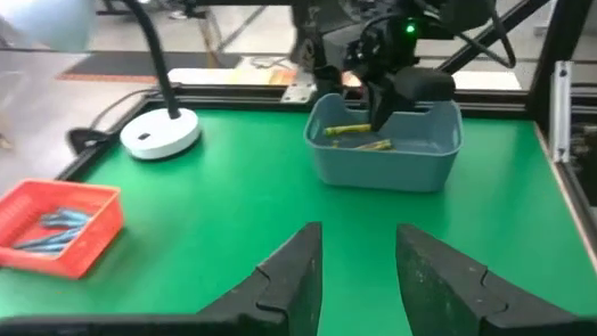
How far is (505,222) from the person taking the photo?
0.440 m

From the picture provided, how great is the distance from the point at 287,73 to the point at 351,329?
59.7 cm

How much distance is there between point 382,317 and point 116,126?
22.52 inches

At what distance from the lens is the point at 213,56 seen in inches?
49.40

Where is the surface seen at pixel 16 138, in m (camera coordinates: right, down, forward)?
(-1.824, -0.191, 2.526)

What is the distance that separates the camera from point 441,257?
0.256ft

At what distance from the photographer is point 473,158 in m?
0.540

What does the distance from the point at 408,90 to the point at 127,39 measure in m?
4.010

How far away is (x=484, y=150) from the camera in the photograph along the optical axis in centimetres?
55.1

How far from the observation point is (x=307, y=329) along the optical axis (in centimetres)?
7.4

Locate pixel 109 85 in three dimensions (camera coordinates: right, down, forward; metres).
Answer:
(-1.466, -0.640, 3.002)

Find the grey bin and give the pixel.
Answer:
(386, 147)

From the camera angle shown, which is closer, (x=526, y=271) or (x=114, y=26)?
(x=526, y=271)

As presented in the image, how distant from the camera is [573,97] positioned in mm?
618

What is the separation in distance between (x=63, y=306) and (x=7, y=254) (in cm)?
8.5

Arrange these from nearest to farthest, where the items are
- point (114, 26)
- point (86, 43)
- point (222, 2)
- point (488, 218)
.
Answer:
point (488, 218) < point (86, 43) < point (222, 2) < point (114, 26)

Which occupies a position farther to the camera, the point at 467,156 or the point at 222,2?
the point at 222,2

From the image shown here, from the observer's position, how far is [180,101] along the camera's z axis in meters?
0.754
